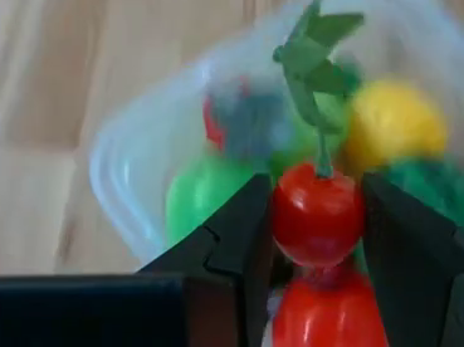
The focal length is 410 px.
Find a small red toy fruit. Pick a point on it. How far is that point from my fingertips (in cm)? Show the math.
Where the fingertips would meet: at (324, 195), depth ≈ 11.0 cm
Small red toy fruit: at (317, 213), depth ≈ 9.1 cm
Ahead = object depth - fingertip depth = 9.1 - 11.0 = -1.9 cm
Right of the fingertips ≈ -0.3 cm
Down from the fingertips ≈ 0.1 cm
Distance = √(ahead² + right² + down²) = √((-1.9)² + (-0.3)² + 0.1²) = 1.9 cm
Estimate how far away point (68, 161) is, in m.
0.212
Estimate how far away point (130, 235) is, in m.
0.205
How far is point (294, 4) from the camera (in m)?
0.276
